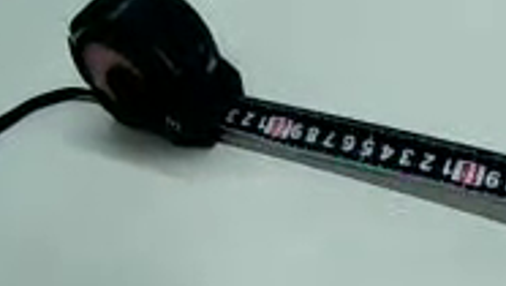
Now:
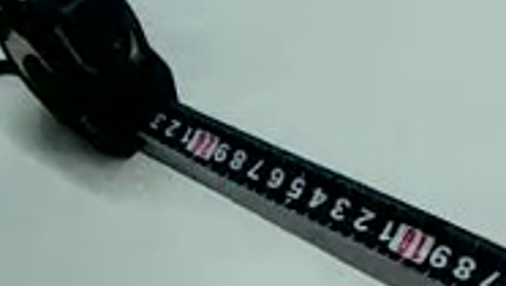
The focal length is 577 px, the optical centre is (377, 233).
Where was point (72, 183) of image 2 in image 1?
[158, 176]
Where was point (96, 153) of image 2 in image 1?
[177, 148]
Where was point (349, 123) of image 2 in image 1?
[394, 99]
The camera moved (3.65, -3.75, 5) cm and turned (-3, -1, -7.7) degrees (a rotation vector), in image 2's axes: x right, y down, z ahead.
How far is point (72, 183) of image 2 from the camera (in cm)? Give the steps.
Match in image 1: (158, 176)
Lens distortion: too large to triangulate
Estimated depth ≈ 24.0 cm
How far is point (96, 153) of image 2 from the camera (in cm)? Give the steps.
Match in image 1: (177, 148)
Lens distortion: too large to triangulate
Estimated depth ≈ 24.8 cm
